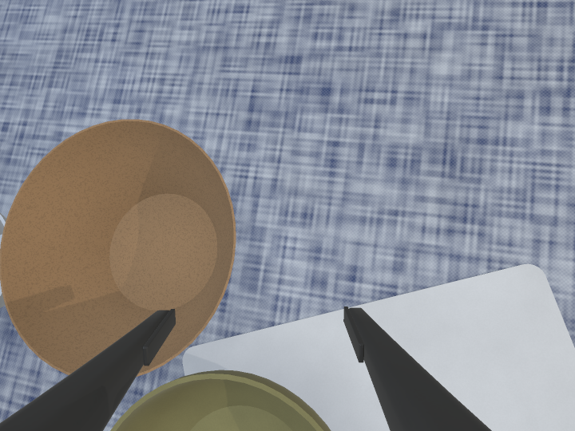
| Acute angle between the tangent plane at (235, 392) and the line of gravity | 48 degrees |
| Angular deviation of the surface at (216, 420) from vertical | 90 degrees |
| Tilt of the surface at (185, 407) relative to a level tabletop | 44 degrees |
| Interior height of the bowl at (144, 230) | 54 millimeters |
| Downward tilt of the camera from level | 75 degrees |
